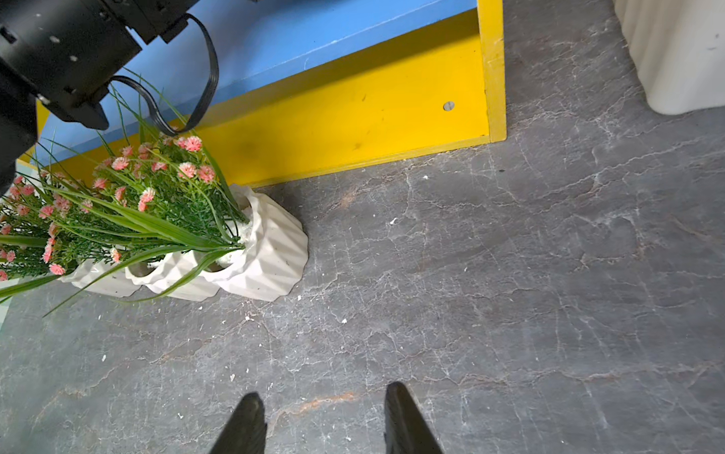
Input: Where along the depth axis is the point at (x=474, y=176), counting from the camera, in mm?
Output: Looks like 304 millimetres.
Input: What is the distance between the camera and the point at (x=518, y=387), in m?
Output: Its depth is about 0.246 metres.
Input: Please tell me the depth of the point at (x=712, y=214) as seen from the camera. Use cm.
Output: Around 24.2 centimetres.
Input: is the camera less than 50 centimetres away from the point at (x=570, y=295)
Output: Yep.
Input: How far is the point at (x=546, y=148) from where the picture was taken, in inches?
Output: About 11.4 inches from the camera.
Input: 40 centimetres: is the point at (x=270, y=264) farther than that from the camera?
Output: Nope.
